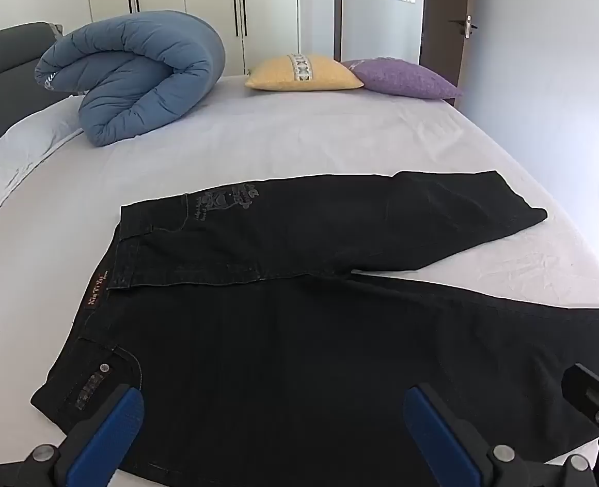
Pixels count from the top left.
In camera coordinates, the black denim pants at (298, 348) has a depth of 30cm.
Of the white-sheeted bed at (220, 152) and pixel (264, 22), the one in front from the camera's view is the white-sheeted bed at (220, 152).
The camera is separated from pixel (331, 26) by 234cm.
